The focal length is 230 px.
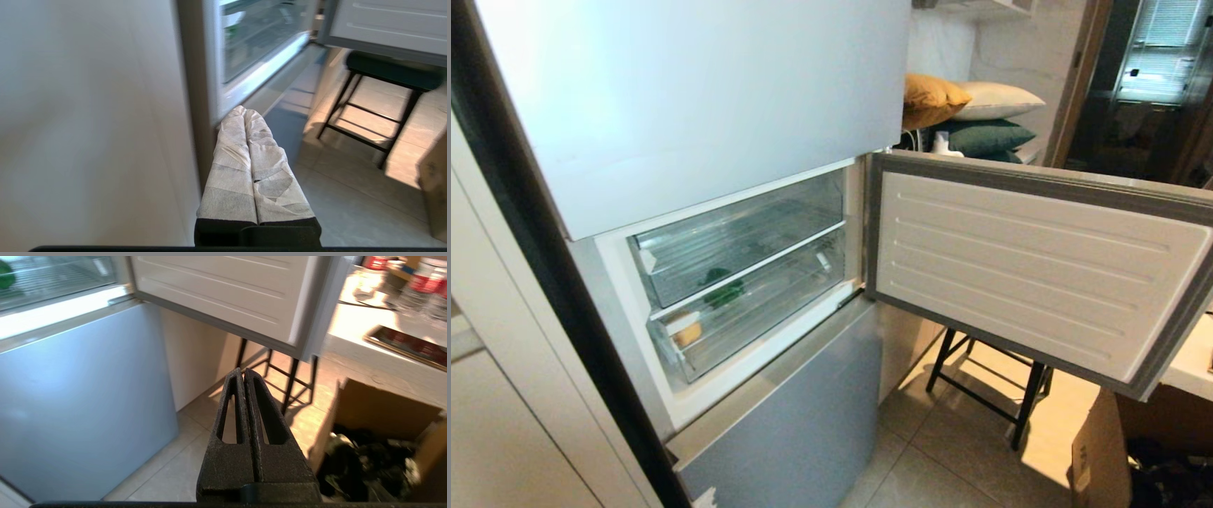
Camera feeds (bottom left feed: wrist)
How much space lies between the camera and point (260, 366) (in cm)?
172.9

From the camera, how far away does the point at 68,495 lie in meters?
0.84
